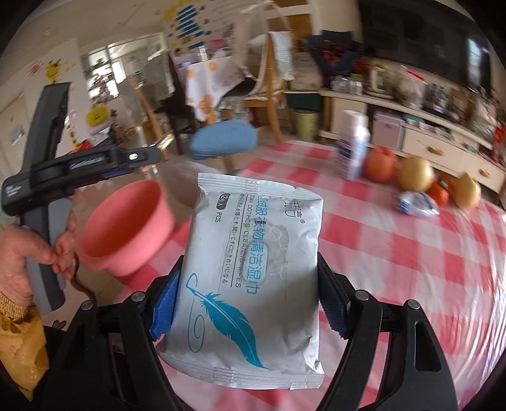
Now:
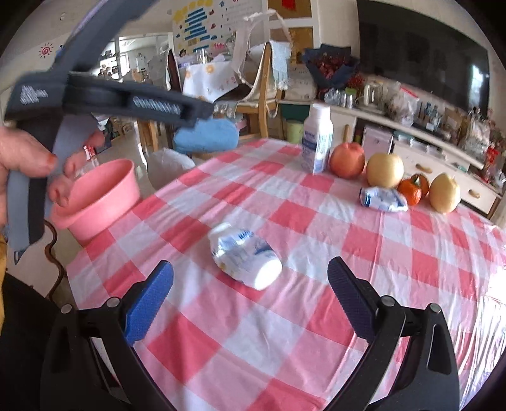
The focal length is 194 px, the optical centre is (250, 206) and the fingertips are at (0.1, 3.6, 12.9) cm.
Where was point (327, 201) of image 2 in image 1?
[368, 211]
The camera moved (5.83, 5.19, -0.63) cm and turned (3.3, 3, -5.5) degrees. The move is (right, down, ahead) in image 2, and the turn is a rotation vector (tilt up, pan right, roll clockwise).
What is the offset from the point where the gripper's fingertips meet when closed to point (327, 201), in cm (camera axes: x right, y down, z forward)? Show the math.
Same point in image 1: (368, 211)
Lens distortion: too large to triangulate
Depth ≈ 30.4 cm
Right of the camera ≈ 12.8 cm
Down from the camera ≈ -0.8 cm
Offset = (right, down, depth) − fingertips = (12.8, -0.8, 30.4) − (0.1, 3.6, 12.9) = (12.7, -4.4, 17.5) cm
Is that point where the fingertips would close? no
